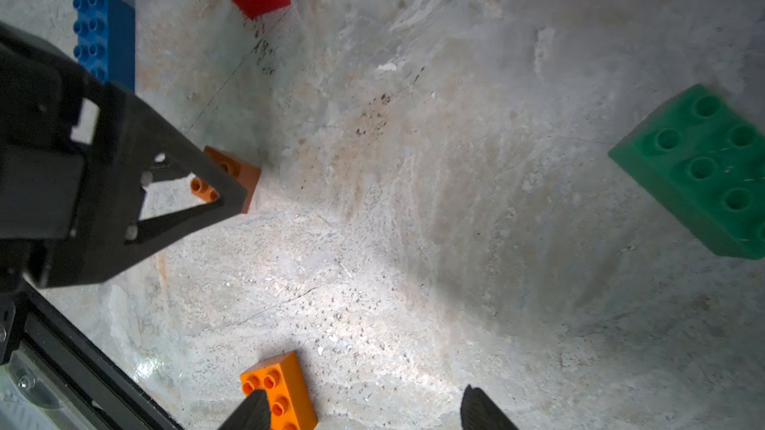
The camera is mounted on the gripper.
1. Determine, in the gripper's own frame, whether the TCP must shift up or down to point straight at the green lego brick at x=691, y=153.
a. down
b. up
b. up
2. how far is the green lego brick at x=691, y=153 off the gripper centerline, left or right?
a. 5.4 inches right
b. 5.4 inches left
a. 5.4 inches right
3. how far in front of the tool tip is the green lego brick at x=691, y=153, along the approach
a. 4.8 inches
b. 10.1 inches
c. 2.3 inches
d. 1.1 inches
c. 2.3 inches
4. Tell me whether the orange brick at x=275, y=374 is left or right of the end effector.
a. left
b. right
a. left
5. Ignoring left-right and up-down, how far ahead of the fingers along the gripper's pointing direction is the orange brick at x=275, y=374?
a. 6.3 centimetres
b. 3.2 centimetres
a. 6.3 centimetres
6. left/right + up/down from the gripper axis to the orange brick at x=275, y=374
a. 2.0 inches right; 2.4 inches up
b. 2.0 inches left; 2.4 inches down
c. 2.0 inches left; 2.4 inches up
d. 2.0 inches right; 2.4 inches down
b. 2.0 inches left; 2.4 inches down
